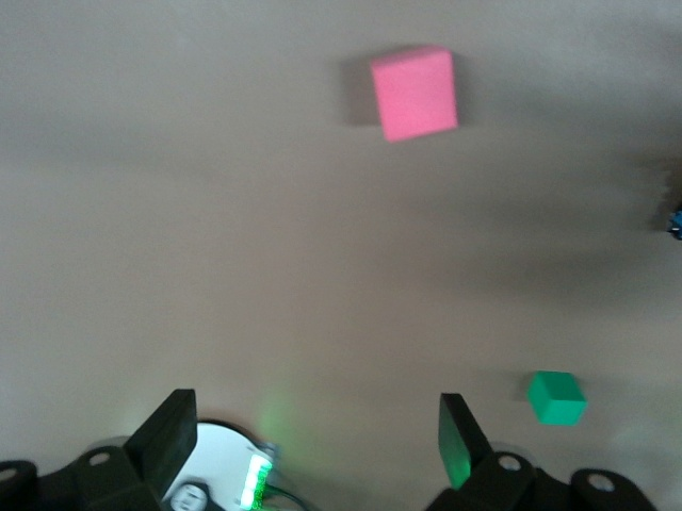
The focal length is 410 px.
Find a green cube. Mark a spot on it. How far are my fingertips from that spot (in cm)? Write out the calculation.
Where the fingertips would meet: at (318, 416), depth: about 16.4 cm
Green cube: at (557, 399), depth: about 53.3 cm
Forward = object depth - fingertip depth = 53.3 - 16.4 = 36.9 cm
Right of the fingertips: about 28.8 cm
Down from the fingertips: about 12.0 cm
Total distance = sqrt(forward^2 + right^2 + down^2) = sqrt(36.9^2 + 28.8^2 + 12.0^2) = 48.3 cm
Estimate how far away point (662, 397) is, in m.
0.598
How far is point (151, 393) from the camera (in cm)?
60.8
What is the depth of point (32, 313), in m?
0.530
